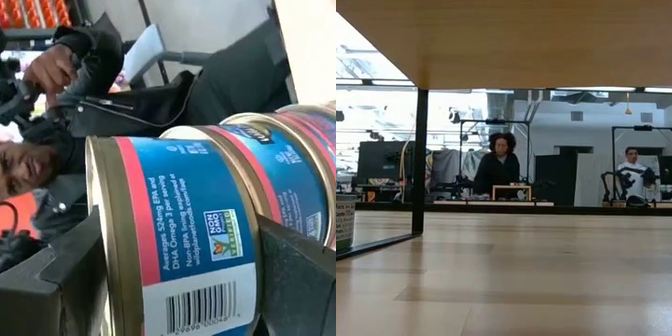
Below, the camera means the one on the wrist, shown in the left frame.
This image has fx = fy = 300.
teleop check: sideways distance from claw to the top tin located at (174, 237)?
Answer:
My estimate is 0.4 centimetres left.
